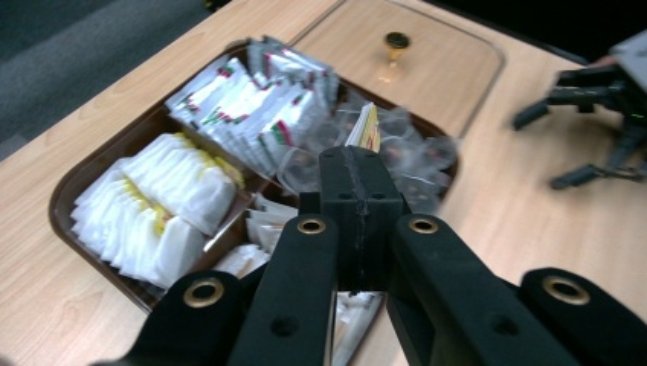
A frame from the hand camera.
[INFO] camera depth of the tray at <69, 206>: 25.8 cm
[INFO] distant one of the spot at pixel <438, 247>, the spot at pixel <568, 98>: The spot at pixel <568, 98>
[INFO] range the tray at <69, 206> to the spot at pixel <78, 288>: 7.1 cm
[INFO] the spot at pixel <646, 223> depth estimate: 32.8 cm
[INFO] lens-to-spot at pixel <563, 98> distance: 34.1 cm
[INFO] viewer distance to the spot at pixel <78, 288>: 27.3 cm
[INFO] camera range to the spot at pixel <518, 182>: 34.5 cm
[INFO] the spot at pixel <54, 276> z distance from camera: 27.6 cm
